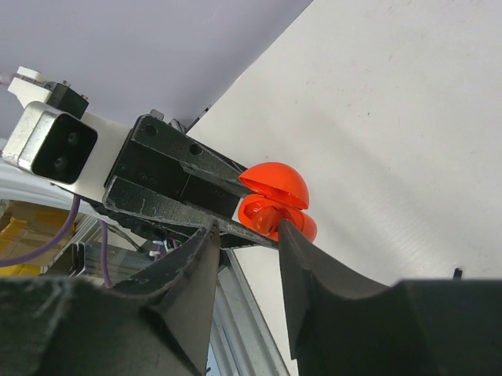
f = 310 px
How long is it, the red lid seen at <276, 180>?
Probably 37 mm.
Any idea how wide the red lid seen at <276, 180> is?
Around 20 mm across.
